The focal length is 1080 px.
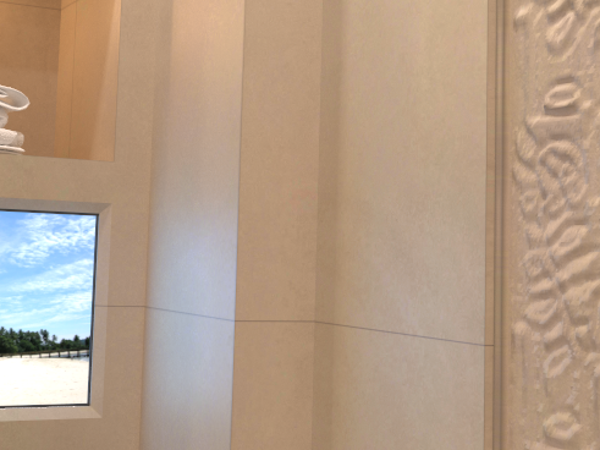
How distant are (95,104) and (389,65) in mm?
724

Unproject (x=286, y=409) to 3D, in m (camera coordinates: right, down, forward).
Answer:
(-0.02, 0.30, 1.81)

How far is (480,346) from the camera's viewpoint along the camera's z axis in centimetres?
148

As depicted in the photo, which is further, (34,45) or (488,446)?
(34,45)

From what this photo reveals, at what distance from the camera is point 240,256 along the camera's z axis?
5.80ft

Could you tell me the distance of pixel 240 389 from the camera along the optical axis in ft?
5.79

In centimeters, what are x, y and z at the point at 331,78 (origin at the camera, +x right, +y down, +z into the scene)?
(5, -25, 182)

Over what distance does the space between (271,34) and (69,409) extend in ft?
2.59

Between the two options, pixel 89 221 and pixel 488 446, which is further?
pixel 89 221

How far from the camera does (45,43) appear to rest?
2361 millimetres

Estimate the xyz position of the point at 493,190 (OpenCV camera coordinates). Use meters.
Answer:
(0.26, -0.05, 1.49)

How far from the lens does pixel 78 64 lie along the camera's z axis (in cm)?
225

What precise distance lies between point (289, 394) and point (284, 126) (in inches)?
17.3

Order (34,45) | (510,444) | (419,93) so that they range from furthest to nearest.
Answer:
(34,45) > (419,93) > (510,444)

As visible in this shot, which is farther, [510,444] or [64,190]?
[64,190]

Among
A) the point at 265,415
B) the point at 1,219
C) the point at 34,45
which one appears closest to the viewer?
the point at 265,415

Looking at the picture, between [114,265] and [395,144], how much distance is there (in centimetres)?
66

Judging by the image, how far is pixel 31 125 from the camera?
7.69ft

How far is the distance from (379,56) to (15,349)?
2.80 ft

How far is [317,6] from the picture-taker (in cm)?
185

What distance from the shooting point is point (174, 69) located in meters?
2.01

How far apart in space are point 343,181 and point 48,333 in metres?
0.64

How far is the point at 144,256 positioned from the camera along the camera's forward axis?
6.83 feet
